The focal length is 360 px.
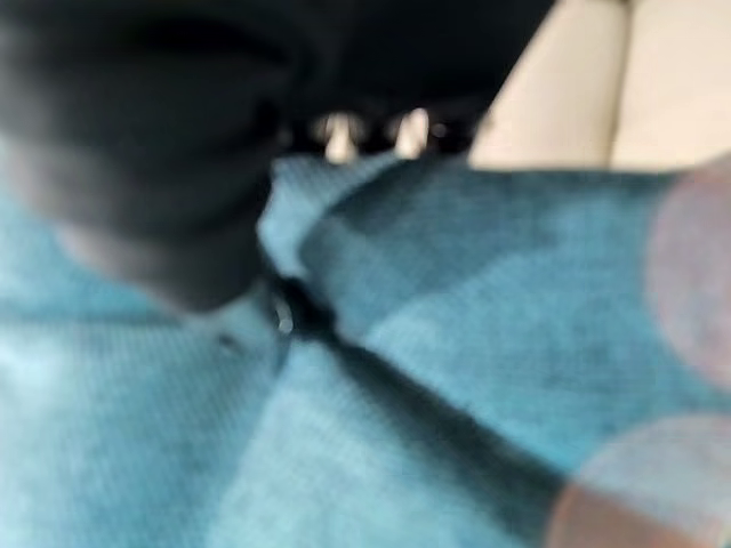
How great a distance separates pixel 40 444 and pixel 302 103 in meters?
0.135

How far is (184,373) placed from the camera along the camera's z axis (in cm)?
12.4

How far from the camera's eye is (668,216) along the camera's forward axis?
0.318 ft

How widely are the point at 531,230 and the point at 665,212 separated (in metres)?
0.033

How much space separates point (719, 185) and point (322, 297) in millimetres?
110

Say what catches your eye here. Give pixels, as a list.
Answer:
- dark hand cover (150,137)

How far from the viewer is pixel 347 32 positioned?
0.187 ft

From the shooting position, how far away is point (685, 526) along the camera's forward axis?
0.084 metres

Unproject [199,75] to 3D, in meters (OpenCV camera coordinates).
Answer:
(-0.019, -0.028, 0.047)

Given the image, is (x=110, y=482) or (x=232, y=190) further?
(x=110, y=482)

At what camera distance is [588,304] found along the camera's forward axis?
101 millimetres

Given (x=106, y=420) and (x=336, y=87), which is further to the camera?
(x=106, y=420)

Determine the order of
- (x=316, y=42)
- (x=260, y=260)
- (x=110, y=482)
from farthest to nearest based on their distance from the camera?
1. (x=110, y=482)
2. (x=260, y=260)
3. (x=316, y=42)

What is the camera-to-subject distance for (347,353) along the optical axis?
0.386 ft

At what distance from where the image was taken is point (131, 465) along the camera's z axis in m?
0.116

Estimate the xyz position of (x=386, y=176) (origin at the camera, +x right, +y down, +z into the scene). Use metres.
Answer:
(0.012, -0.037, 0.115)

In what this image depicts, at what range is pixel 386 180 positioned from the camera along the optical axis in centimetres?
11.5
